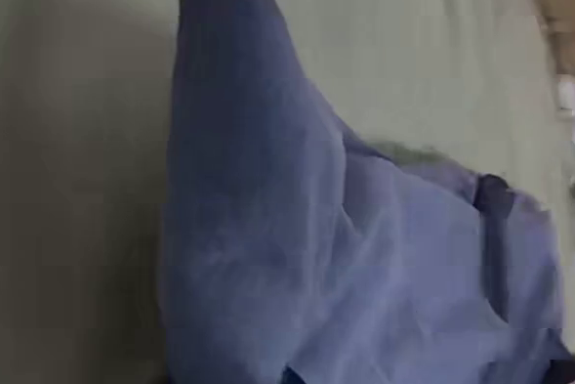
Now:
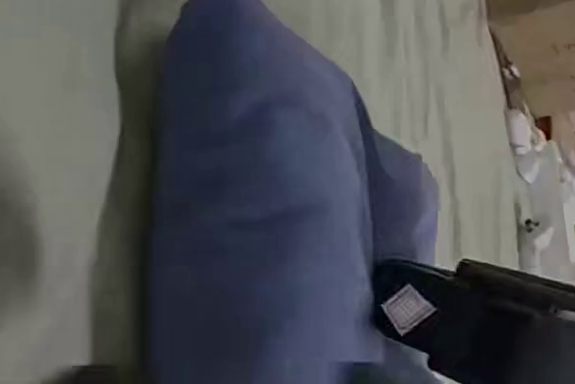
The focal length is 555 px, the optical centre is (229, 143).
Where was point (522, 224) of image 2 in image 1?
[573, 189]
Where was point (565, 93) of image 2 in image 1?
out of view
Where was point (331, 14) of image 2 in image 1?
[401, 35]
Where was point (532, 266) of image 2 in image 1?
out of view
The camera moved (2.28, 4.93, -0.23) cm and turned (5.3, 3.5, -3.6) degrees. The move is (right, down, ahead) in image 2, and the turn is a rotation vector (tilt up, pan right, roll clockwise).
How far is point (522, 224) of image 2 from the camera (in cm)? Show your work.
In image 1: (573, 189)
Lens distortion: too large to triangulate
Estimated depth ≈ 77.3 cm
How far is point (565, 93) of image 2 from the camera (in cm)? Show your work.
In image 1: out of view, so can't triangulate
Estimated depth ≈ 110.1 cm
